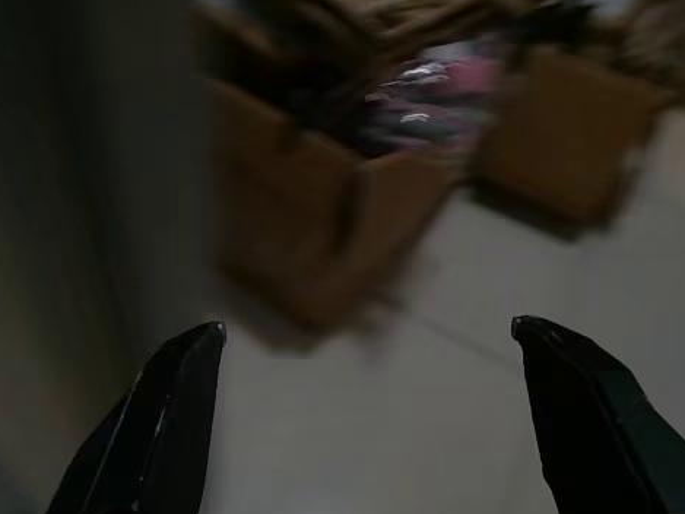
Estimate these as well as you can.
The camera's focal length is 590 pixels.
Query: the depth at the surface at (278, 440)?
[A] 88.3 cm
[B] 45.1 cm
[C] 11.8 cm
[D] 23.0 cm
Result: [A]
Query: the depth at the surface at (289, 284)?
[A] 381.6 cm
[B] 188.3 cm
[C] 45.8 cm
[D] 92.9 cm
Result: [D]
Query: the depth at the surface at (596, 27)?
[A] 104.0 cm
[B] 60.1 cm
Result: [A]
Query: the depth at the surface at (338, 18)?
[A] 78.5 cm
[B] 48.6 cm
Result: [A]
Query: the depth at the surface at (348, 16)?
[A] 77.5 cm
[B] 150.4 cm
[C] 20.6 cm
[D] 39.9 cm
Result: [A]
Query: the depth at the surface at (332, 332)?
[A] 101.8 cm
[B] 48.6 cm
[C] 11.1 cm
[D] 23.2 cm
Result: [A]
